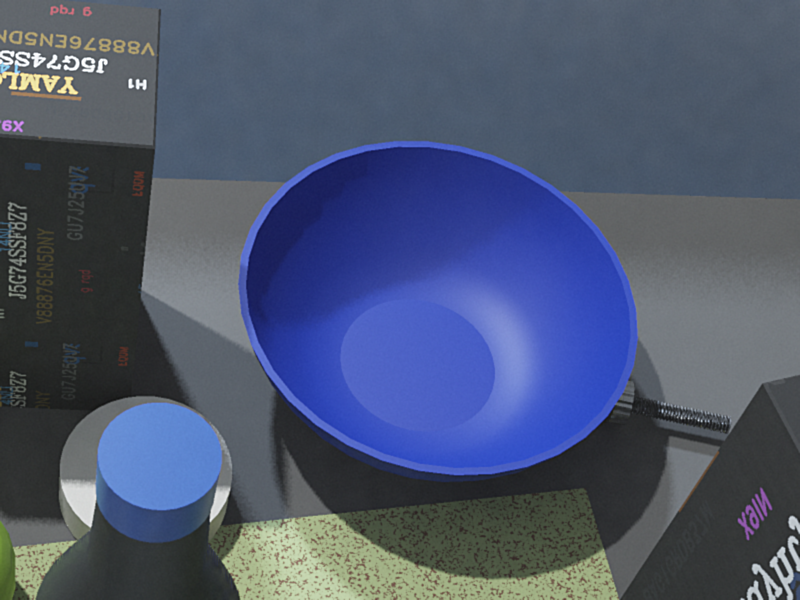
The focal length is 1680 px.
Could you figure out which of the point at x=508, y=154 and the bolt at pixel x=665, y=412 is farther away?
(A) the bolt at pixel x=665, y=412 (B) the point at x=508, y=154

B

Can you estimate how far the bowl at pixel x=437, y=310 is from the bolt at pixel x=665, y=412?
(A) 3.1 cm (B) 5.7 cm (C) 10.8 cm (D) 20.2 cm

C

Along the viewing direction, how far away is the bowl at pixel x=437, y=310?
(A) 73.5 cm (B) 35.5 cm

A

Nearer to camera: the point at x=343, y=67, or the point at x=366, y=495?
(A) the point at x=366, y=495 (B) the point at x=343, y=67

A

Identify the one closer to the camera: the point at x=374, y=265 or the point at x=280, y=176.
(A) the point at x=374, y=265 (B) the point at x=280, y=176

A

Hey, which is nearer the camera, the point at x=674, y=558 or the point at x=158, y=579?
(A) the point at x=158, y=579 (B) the point at x=674, y=558

A

What is the distance between the point at x=158, y=579 and the point at x=366, y=495, measured point to point?
(A) 47.4 cm (B) 25.4 cm

B

How far from the point at x=280, y=176 is the point at x=374, y=265?
(A) 13.0 cm (B) 20.6 cm (C) 32.6 cm

C

